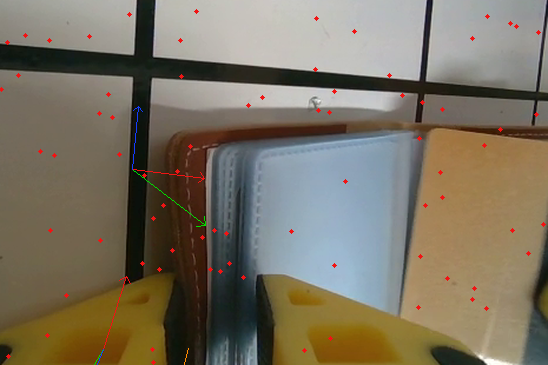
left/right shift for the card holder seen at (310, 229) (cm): 2.0 right
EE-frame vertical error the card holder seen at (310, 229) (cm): 0.5 up
